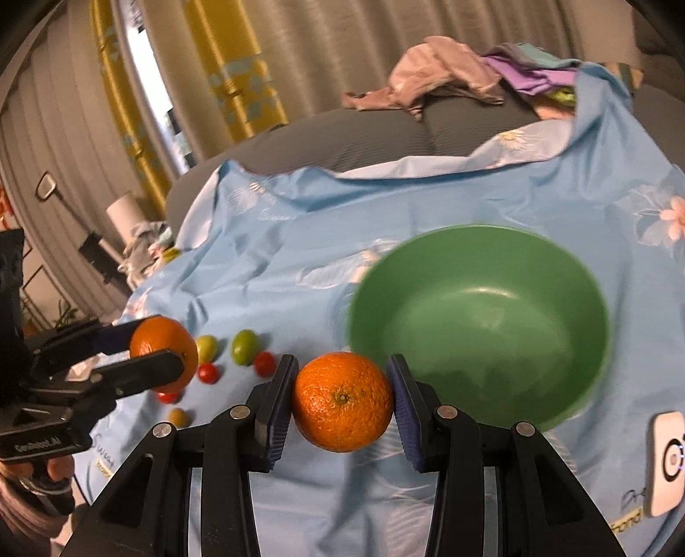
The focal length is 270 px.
Question: Can you tell how far the green bowl at pixel (479, 316) is from the camera? Use a full sentence.
Answer: From where the picture was taken, the green bowl at pixel (479, 316) is about 24.6 centimeters away.

Question: depth from camera for the spot at pixel (365, 172)
Use a full sentence.
Answer: Looking through the camera, the spot at pixel (365, 172) is about 53.6 centimeters away.

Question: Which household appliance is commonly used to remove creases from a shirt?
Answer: A clothes iron

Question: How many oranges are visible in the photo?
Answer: Two oranges

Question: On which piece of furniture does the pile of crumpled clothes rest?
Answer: On the sofa

Question: Kindly provide the distance between the spot at pixel (172, 269) and the spot at pixel (244, 409). Use a full sentence.
Answer: The spot at pixel (172, 269) and the spot at pixel (244, 409) are 65.2 centimeters apart.

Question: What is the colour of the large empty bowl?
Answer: The large empty bowl is green.

Question: Find the distance between the green bowl at pixel (479, 316) and the spot at pixel (363, 128). Use a full sentence.
Answer: The estimated distance from the spot at pixel (363, 128) to the green bowl at pixel (479, 316) is 47.9 centimeters.

